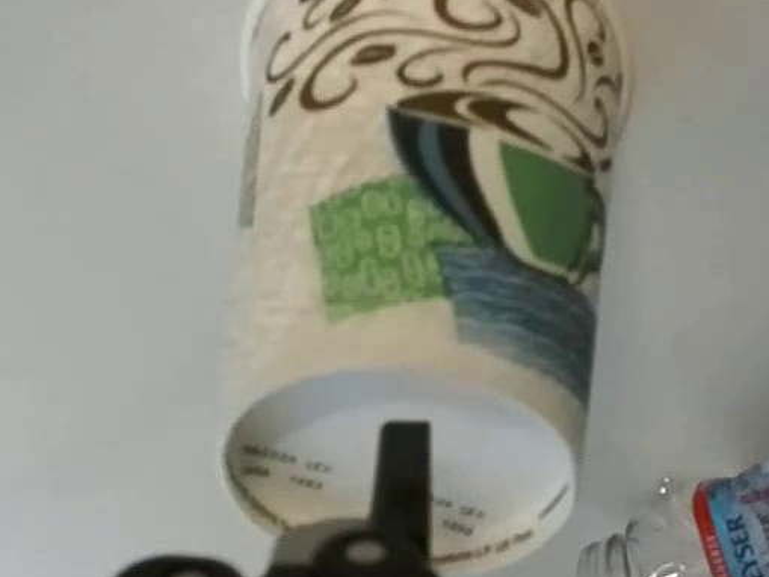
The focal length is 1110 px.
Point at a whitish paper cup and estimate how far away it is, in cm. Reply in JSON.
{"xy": [432, 46], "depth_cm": 19.8}
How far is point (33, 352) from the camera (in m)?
0.335
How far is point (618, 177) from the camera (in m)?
0.272
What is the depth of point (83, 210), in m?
0.291
